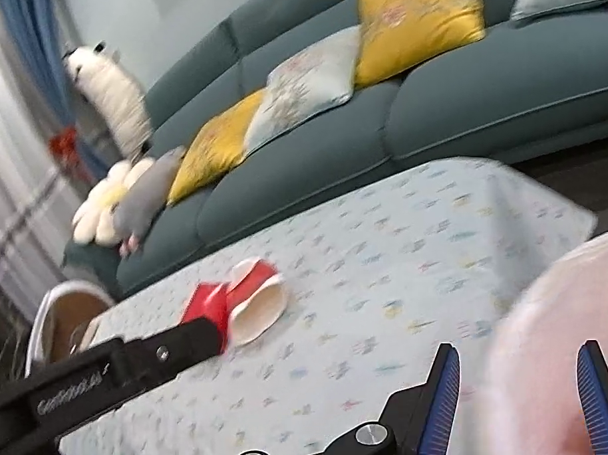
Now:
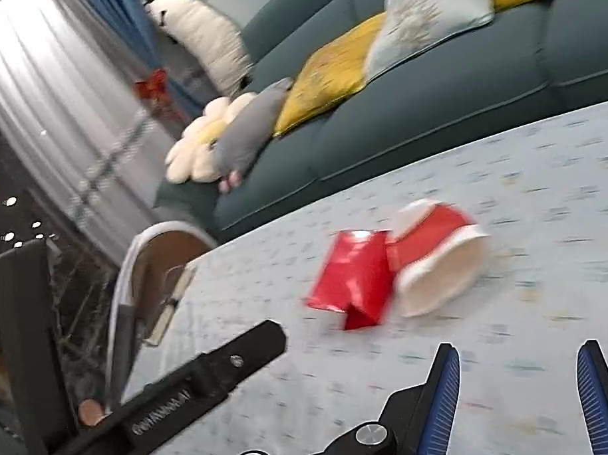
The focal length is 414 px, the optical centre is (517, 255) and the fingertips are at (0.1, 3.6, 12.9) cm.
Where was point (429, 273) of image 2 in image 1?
[245, 310]
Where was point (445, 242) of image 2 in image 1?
[259, 288]
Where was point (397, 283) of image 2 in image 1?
[229, 320]
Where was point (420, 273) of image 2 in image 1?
[240, 311]
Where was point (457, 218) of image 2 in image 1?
[269, 270]
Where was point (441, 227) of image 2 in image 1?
[259, 277]
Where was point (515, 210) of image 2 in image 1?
[314, 264]
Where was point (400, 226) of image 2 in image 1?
[235, 278]
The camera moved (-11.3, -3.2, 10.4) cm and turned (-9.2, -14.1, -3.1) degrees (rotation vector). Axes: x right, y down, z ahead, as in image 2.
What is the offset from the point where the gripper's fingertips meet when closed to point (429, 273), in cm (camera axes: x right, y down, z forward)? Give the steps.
Same point in image 1: (245, 310)
Lens distortion: too large to triangulate
Estimated depth ≈ 30.1 cm
Right of the camera = (x - centre x) · depth / focal length = (429 - 517) · 30.1 / 414 = -6.4 cm
Down from the camera = (y - centre y) · depth / focal length = (273 - 255) · 30.1 / 414 = 1.3 cm
Offset = (right, down, depth) - fingertips = (-6.4, 1.3, 30.1) - (0.1, 3.6, 12.9) = (-6.5, -2.3, 17.2) cm
Between the fingers? no
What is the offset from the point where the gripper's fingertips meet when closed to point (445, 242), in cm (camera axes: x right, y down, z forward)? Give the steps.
Same point in image 1: (259, 288)
Lens distortion: too large to triangulate
Estimated depth ≈ 31.1 cm
Right of the camera = (x - centre x) · depth / focal length = (445 - 517) · 31.1 / 414 = -5.4 cm
Down from the camera = (y - centre y) · depth / focal length = (242 - 255) · 31.1 / 414 = -1.0 cm
Offset = (right, down, depth) - fingertips = (-5.4, -1.0, 31.1) - (0.1, 3.6, 12.9) = (-5.5, -4.6, 18.2) cm
Between the fingers? no
